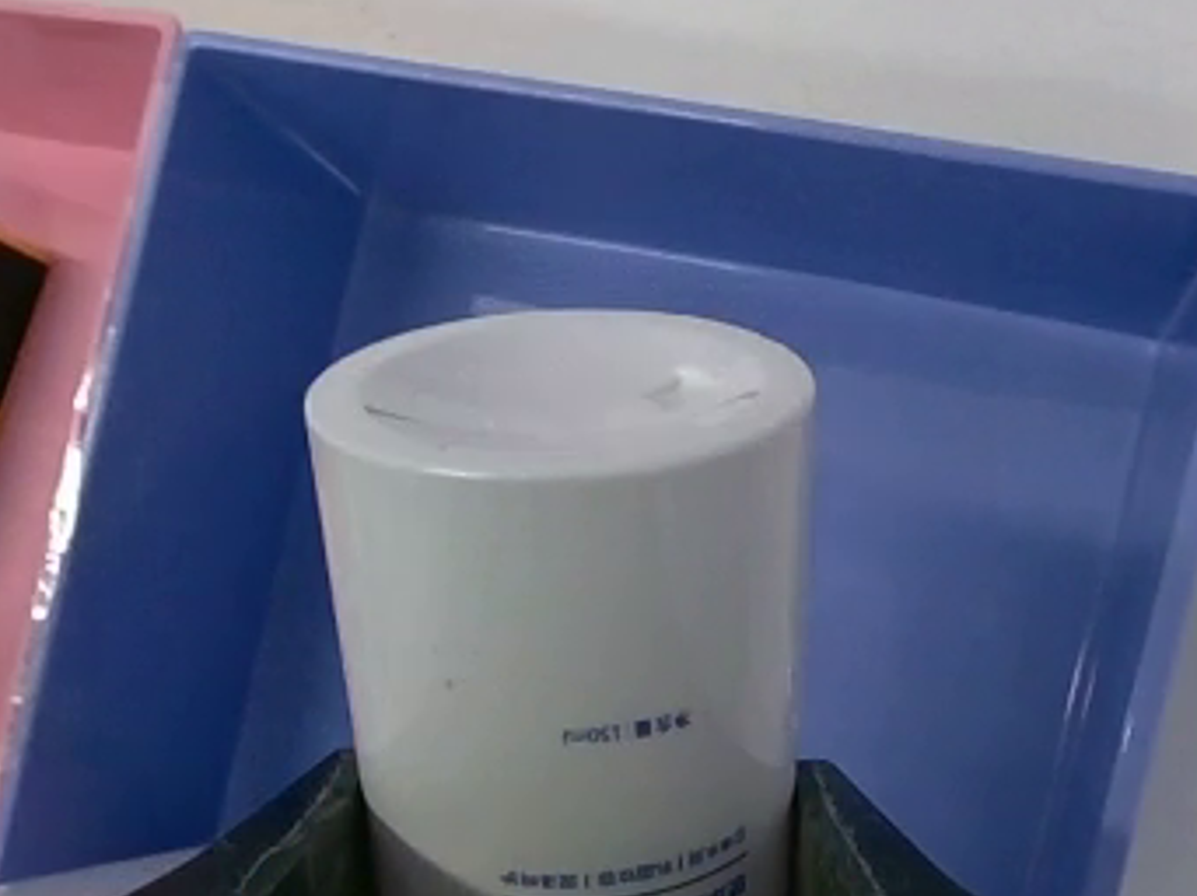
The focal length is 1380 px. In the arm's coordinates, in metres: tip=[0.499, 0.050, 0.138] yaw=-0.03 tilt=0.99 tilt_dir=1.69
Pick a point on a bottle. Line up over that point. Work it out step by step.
Bottle: pixel (561, 498)
Spot straight below the gripper: (582, 789)
Offset right in the image ≈ 0.011 m
Offset up in the image ≈ 0.022 m
Image right, in the arm's axes = (cos(yaw), sin(yaw)) = (cos(-0.03), sin(-0.03)) = (1.000, -0.030)
Image up, in the arm's axes = (-sin(yaw), cos(yaw)) = (0.030, 1.000)
Move = offset right × image right + offset up × image up = 0.011 × (1.000, -0.030) + 0.022 × (0.030, 1.000) = (0.012, 0.022) m
New position = tip + move = (0.499, 0.050) + (0.012, 0.022) = (0.511, 0.072) m
Length of the move = √(0.012² + 0.022²) = 0.025 m
Lined up to begin with (within 0.02 m)? 0.025 ≥ 0.02, so no
